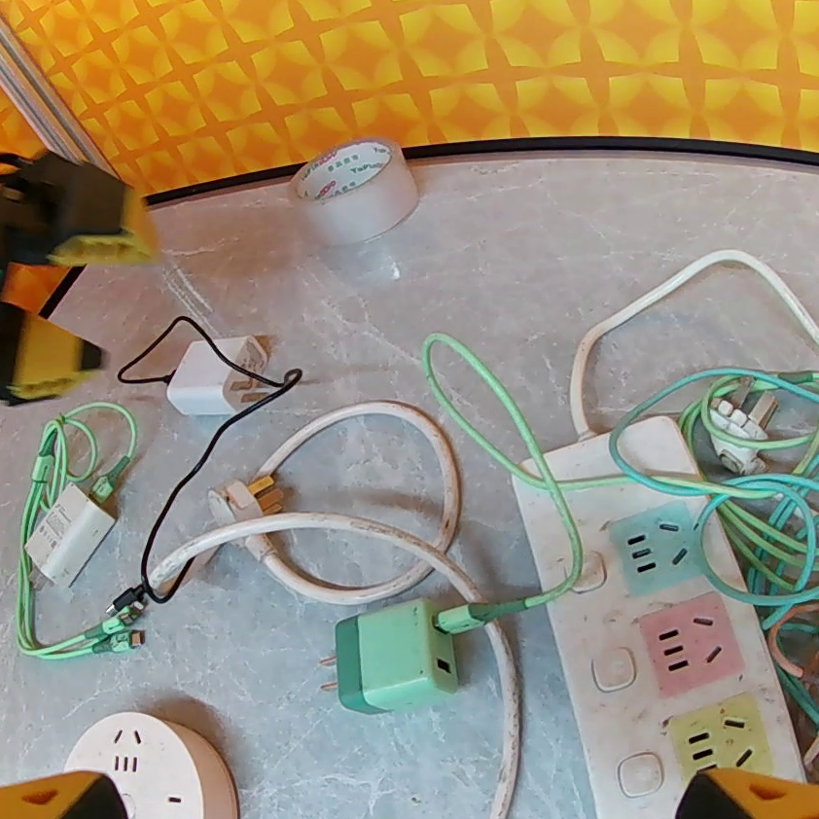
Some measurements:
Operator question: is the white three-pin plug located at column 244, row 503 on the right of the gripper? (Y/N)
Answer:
N
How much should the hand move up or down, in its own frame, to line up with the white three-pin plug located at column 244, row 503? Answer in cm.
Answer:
9.1 cm down
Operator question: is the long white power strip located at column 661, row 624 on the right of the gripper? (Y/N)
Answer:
Y
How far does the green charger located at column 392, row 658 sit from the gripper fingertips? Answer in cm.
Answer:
Approximately 17.2 cm
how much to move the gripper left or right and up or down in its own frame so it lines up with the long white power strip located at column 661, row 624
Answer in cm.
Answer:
10.3 cm right, then 6.8 cm down
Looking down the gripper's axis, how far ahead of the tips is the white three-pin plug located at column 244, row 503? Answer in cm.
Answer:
Approximately 24.6 cm
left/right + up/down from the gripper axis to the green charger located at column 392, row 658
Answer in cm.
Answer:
0.2 cm right, then 10.2 cm down
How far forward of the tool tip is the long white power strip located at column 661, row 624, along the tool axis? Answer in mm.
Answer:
Approximately 114 mm
